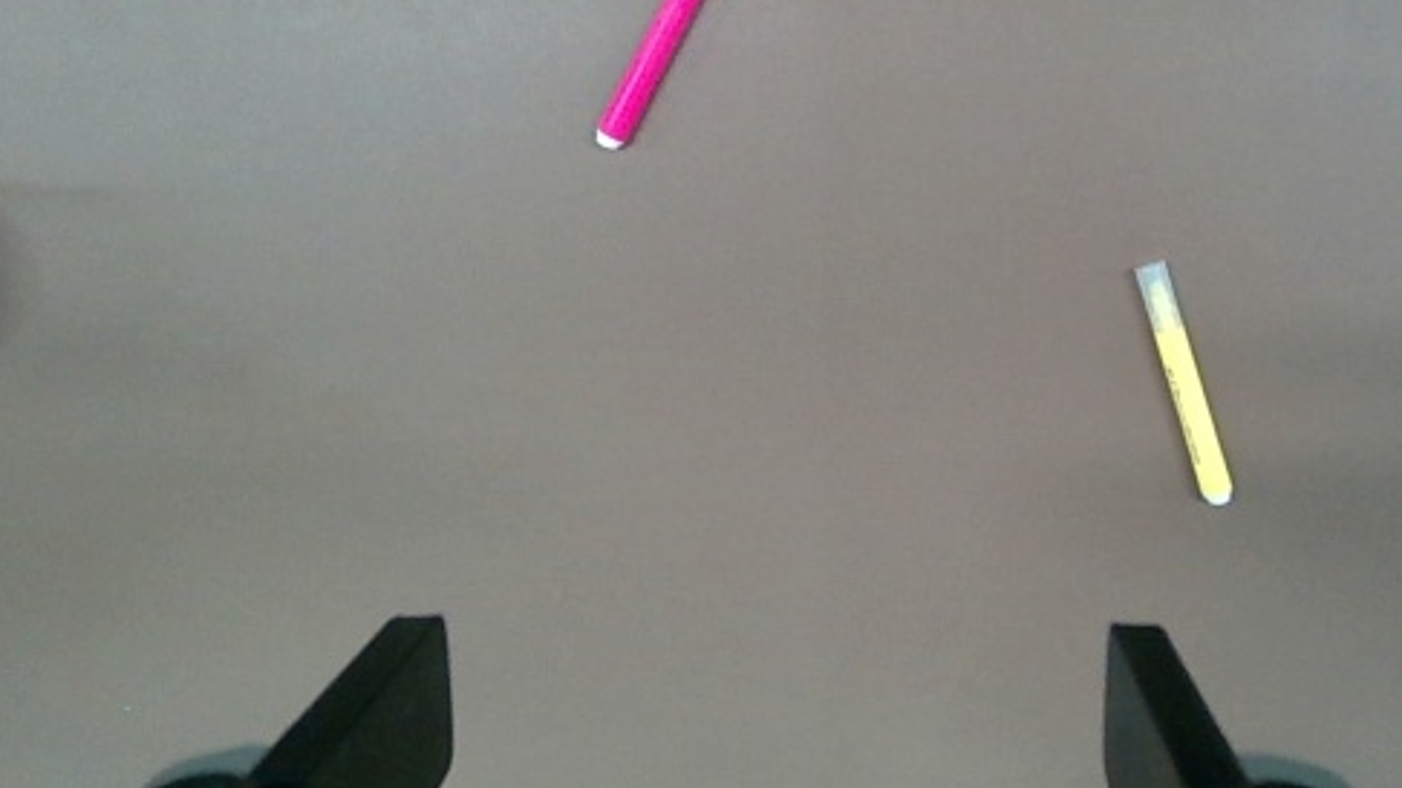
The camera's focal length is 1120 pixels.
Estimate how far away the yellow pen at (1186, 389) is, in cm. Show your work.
Actual size ≈ 13.3 cm
Edge pixels: (1149, 264), (1221, 504)
Size in the image = √((1221 - 1149)² + (504 - 264)²) = 251 px
Depth = focal length × actual size / size in the image = 1120 × 13.3 / 251 = 59.3 cm
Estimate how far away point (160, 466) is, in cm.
62.8
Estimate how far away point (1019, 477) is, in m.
0.60
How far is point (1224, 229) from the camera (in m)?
0.57
